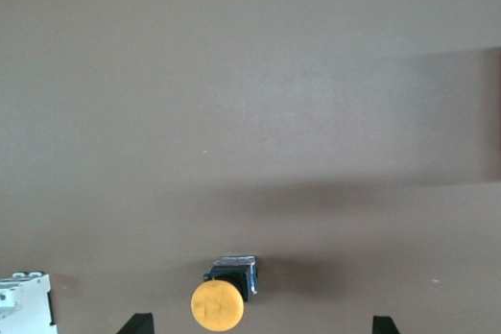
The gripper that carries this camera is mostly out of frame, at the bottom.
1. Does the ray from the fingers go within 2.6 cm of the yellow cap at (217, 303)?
nope
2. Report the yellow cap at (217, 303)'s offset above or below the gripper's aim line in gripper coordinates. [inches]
down by 1.3 in
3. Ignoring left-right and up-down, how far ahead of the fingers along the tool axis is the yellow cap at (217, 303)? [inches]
3.9 in
